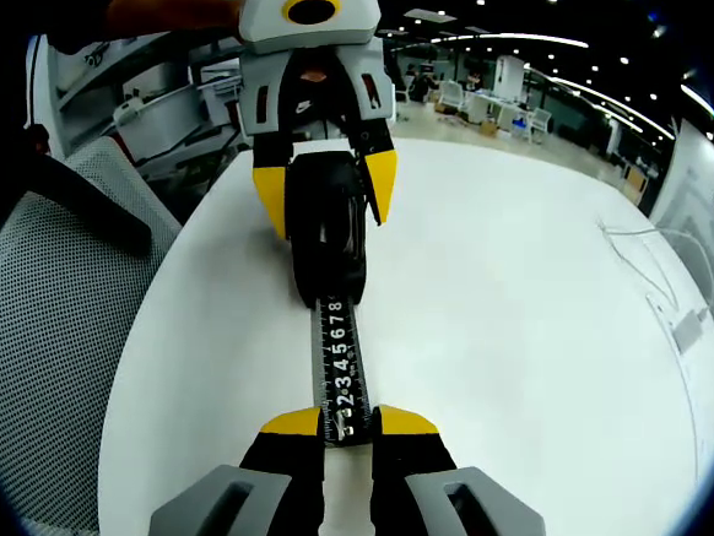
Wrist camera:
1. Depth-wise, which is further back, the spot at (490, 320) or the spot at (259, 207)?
The spot at (259, 207).
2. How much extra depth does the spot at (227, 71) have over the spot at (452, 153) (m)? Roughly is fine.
0.46 meters.
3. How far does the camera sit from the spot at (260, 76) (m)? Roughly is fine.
0.12 meters.
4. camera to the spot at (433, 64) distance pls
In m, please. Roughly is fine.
3.62 meters.
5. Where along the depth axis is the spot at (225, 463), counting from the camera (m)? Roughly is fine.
0.09 meters.
